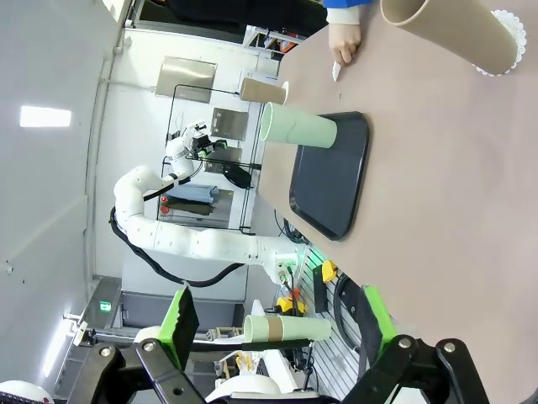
Could you tell me how long the mint cup located at (284, 124) is in the real world in inches?
Answer: 6.7in.
Distance of the black tray from the lens in inches?
Answer: 27.0in.
How far does the camera sit from the mint cup located at (284, 124) in inches?
Answer: 24.0in.
